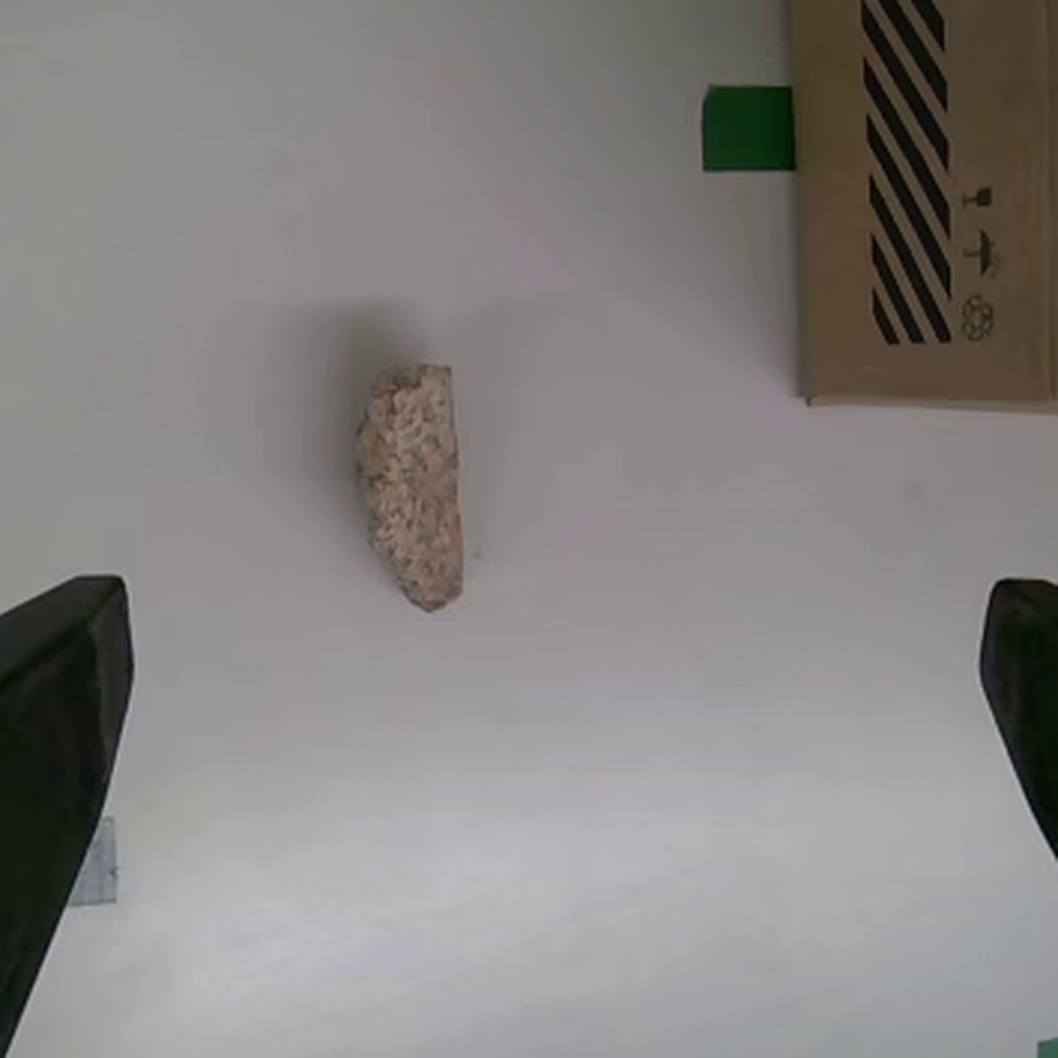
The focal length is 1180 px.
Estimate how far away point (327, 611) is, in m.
0.32
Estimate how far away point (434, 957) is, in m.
0.33
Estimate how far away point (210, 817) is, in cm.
31.7
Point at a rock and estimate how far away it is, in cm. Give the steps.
Pixel: (404, 446)
Edges: (403, 372), (413, 602)
Apparent size = sqrt((413 - 403)**2 + (602 - 372)**2) = 230 px
Physical size ~ 6.1 cm
Distance from the camera = focal length * physical size / apparent size = 1180 * 6.1 / 230 = 31.3 cm
